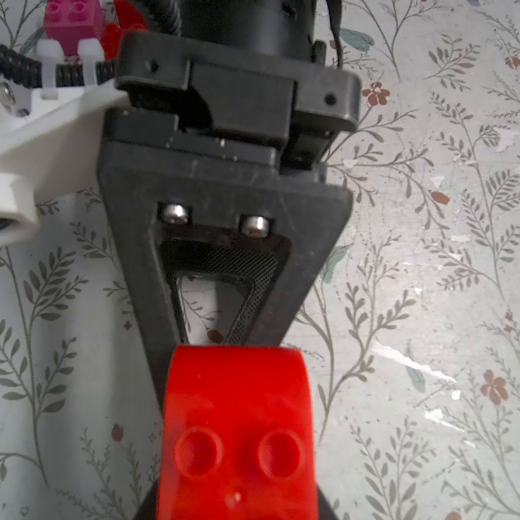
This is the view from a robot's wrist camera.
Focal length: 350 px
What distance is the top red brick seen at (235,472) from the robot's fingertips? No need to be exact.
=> 3 cm
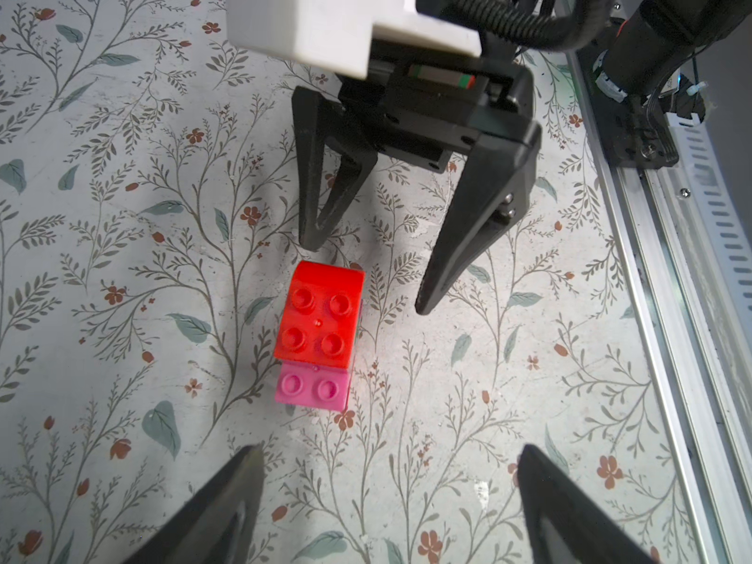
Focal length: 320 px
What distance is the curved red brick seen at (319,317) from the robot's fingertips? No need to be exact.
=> 8 cm
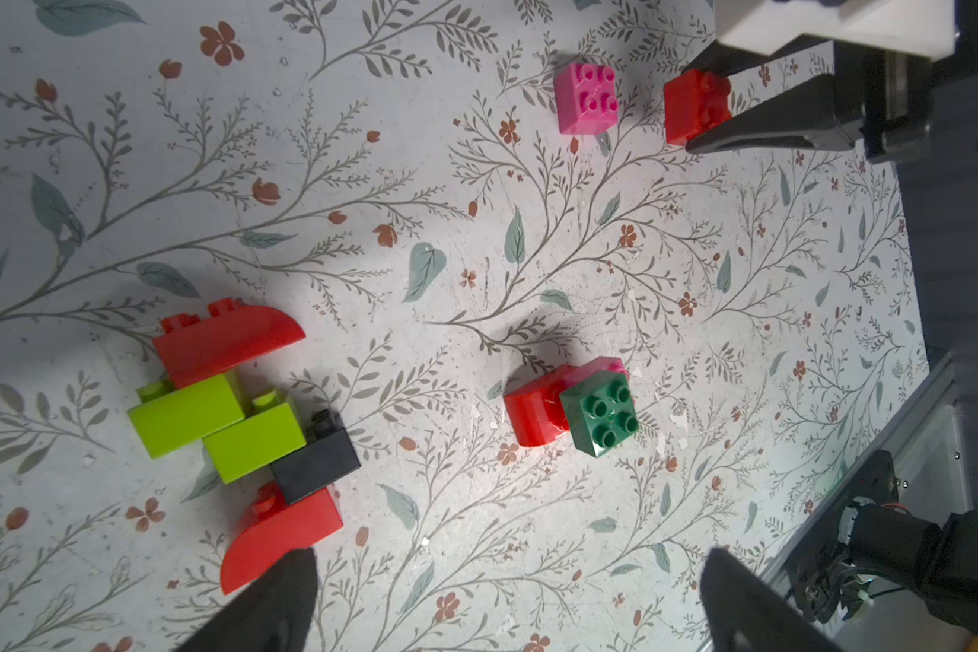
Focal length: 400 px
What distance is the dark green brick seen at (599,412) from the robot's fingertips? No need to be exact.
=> 12 cm
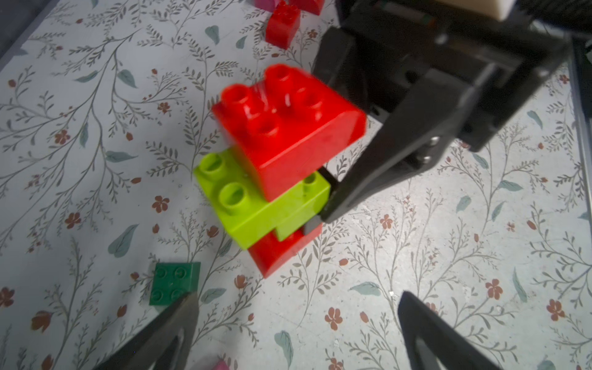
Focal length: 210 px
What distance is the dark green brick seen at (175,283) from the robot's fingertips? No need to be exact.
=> 13 cm
